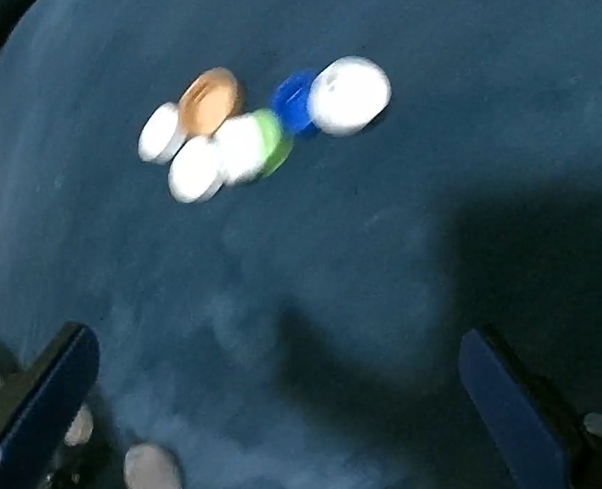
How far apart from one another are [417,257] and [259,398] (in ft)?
0.334

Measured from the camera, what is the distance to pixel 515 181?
15.8cm

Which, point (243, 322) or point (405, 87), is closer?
point (405, 87)

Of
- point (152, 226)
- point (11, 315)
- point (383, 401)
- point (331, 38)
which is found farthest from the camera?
point (11, 315)

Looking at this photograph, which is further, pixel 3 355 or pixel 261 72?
pixel 3 355

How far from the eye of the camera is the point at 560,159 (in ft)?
0.487

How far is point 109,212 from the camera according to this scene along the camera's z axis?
278 mm

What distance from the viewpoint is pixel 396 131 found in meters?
0.185

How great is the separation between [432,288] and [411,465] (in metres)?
0.077

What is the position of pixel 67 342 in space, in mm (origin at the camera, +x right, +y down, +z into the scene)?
(-56, 25, 92)

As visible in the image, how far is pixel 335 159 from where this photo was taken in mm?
199

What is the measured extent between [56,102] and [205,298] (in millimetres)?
262

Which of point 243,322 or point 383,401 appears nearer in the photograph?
point 383,401

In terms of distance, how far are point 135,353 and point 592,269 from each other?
0.247 metres

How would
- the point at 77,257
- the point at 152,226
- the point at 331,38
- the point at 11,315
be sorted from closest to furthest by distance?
the point at 331,38, the point at 152,226, the point at 77,257, the point at 11,315

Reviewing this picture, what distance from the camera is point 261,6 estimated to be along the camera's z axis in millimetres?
232

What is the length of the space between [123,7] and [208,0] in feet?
0.349

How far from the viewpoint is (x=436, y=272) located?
171 mm

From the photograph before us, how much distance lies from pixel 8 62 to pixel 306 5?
0.441 m

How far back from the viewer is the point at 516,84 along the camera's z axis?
0.159 meters

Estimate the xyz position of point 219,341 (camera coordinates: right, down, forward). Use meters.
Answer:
(-0.042, 0.051, 0.220)

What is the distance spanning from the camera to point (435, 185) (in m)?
0.175

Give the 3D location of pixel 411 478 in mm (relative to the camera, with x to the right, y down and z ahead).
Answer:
(48, 101, 164)
